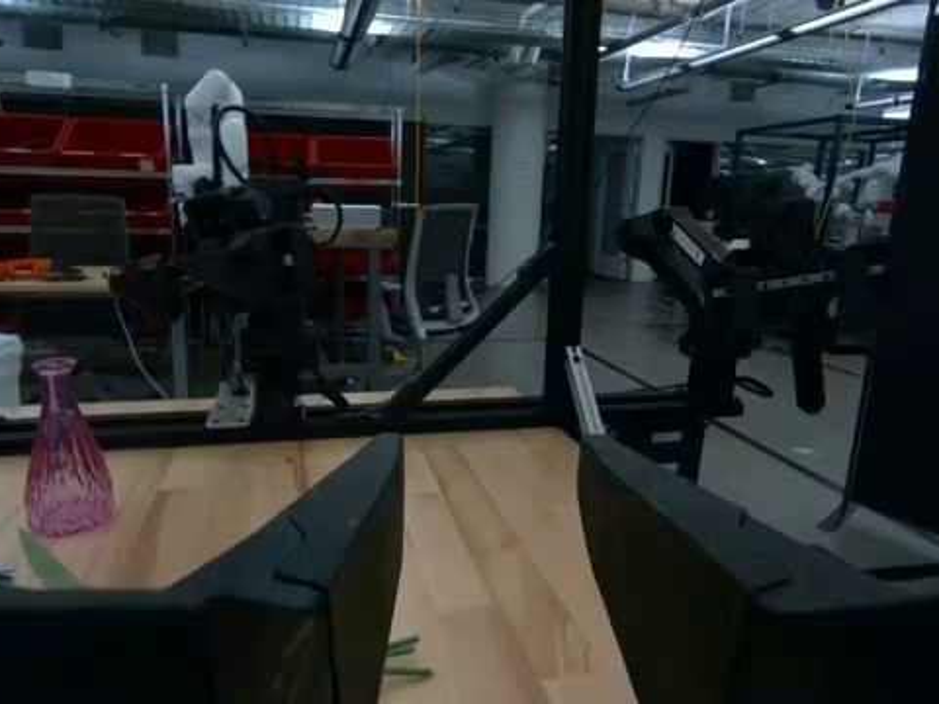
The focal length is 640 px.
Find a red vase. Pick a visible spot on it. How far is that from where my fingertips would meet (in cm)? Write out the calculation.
Where the fingertips would meet: at (501, 468), depth ~ 11.0 cm
Red vase: at (71, 505), depth ~ 53.7 cm
Ahead = object depth - fingertip depth = 53.7 - 11.0 = 42.7 cm
Right of the fingertips ~ -32.7 cm
Down from the fingertips ~ 10.8 cm
Straight-line distance = sqrt(ahead**2 + right**2 + down**2) = sqrt(42.7**2 + (-32.7)**2 + 10.8**2) = 54.9 cm
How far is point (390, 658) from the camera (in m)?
0.405
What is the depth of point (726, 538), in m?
0.069
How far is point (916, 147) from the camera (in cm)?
211.3
